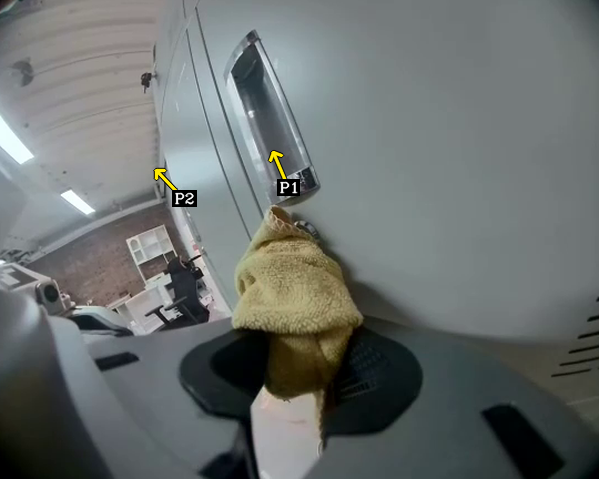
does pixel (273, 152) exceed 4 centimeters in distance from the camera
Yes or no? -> yes
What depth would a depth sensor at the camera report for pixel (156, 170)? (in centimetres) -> approx. 266.4 centimeters
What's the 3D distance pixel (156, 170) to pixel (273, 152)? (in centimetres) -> approx. 413.1 centimeters
